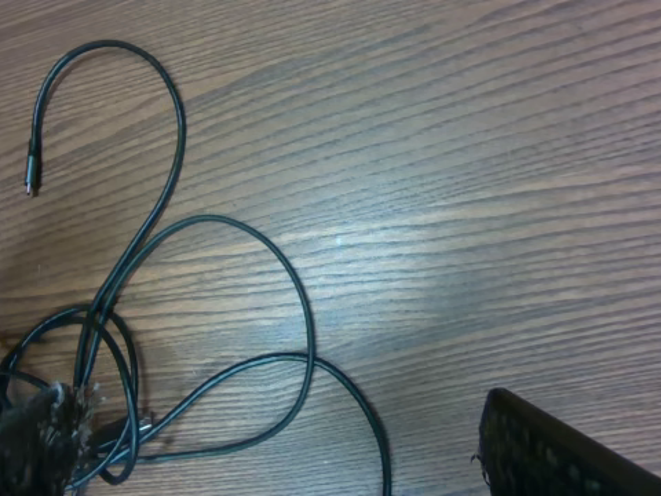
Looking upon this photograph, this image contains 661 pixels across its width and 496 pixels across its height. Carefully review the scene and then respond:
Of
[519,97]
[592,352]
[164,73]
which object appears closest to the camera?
[592,352]

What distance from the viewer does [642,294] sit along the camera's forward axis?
0.879ft

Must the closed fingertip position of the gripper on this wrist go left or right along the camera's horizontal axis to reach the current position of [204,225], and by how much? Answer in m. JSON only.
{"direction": "left", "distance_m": 0.076}

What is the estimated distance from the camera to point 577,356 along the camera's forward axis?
266mm

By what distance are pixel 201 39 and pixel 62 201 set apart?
0.156 m

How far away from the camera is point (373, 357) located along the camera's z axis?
276 millimetres

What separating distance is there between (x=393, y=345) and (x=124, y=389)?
17.2 cm

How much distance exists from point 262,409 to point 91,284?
0.482 feet

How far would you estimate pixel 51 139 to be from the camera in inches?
12.41

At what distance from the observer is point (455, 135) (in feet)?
0.948

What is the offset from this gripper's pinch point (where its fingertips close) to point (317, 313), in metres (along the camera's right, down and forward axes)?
(0.000, 0.007, 0.188)

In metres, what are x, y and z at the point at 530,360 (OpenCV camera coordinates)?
(0.114, 0.065, 0.268)

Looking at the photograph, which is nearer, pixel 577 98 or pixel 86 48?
pixel 577 98

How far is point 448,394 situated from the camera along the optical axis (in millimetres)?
270

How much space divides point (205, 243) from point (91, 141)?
0.120m

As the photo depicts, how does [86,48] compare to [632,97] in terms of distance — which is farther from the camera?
[86,48]

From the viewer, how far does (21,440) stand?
0.219 feet

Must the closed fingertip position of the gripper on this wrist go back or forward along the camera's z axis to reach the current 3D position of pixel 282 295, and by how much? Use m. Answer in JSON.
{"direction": "forward", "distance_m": 0.191}

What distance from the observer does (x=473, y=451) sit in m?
0.264

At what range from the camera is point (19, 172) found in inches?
12.38

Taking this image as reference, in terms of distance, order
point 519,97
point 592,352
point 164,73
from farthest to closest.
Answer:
point 164,73, point 519,97, point 592,352

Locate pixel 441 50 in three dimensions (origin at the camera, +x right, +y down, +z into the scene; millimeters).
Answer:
(71, -129, 297)

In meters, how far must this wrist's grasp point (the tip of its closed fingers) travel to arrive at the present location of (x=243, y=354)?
0.197

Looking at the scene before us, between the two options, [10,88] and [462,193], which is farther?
[10,88]

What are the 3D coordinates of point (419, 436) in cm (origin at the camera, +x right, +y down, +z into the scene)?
(5.1, 11.0, 26.8)

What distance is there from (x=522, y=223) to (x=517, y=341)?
0.227 ft

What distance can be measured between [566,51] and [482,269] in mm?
146
